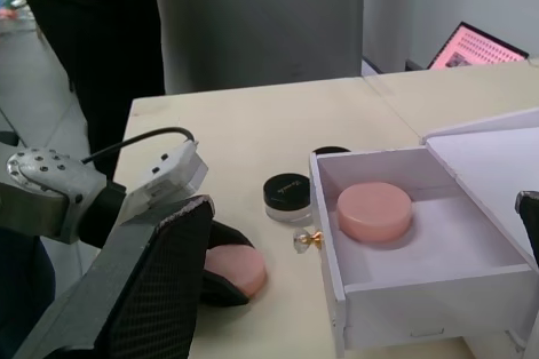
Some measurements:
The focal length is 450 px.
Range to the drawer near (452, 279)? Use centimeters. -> I'd estimate 21.6cm.
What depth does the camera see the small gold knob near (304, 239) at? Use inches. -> I'd estimate 10.9in.
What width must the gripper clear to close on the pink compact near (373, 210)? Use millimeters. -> 50mm, roughly.
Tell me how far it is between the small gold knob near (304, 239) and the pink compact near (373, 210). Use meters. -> Around 0.056m, point to point.
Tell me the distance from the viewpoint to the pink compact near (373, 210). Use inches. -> Approximately 12.1in.
